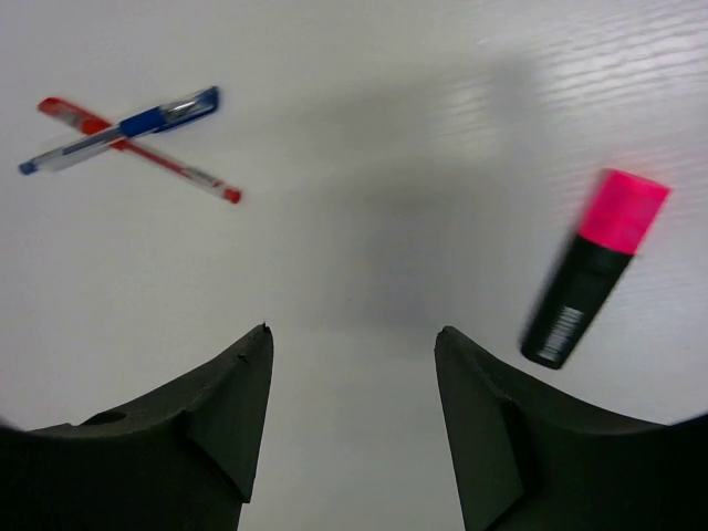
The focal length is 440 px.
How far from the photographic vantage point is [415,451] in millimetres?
291

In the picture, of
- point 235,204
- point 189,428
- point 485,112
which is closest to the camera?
point 189,428

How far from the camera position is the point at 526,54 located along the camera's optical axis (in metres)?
0.19

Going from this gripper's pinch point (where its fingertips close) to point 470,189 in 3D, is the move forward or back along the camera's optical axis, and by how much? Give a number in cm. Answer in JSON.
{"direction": "forward", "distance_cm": 7.3}

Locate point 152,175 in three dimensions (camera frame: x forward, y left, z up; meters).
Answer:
(0.277, 0.134, 0.061)

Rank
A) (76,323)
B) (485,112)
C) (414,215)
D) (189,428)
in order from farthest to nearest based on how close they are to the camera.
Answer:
(76,323) > (414,215) > (485,112) > (189,428)

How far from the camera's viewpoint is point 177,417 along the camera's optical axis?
0.242 feet

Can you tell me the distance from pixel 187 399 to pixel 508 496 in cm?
6.3

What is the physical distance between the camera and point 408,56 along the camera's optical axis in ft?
0.69

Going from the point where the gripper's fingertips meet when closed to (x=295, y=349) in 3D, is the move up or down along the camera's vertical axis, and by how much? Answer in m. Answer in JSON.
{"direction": "down", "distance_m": 0.030}

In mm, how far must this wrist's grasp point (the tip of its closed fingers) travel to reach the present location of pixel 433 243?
104

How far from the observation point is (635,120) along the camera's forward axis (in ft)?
0.62

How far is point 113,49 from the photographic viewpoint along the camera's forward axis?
25.5 centimetres

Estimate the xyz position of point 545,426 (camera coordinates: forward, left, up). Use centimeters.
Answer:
(6.5, -2.8, -2.3)

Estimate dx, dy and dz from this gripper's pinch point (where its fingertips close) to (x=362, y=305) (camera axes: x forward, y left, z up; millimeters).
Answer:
(115, -3, 0)

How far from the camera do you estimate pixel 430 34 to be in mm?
202

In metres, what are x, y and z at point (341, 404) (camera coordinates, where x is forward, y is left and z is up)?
(0.296, 0.014, -0.091)

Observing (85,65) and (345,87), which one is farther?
(85,65)

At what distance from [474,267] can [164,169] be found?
19.9 centimetres

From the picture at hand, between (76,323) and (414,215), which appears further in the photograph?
(76,323)

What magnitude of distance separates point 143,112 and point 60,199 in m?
0.11

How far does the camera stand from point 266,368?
0.13m

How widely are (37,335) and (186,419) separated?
15.36 inches

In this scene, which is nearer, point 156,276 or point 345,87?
point 345,87

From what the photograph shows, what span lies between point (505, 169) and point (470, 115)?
0.102 ft

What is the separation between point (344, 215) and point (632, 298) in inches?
6.11

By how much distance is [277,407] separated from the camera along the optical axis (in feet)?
1.03
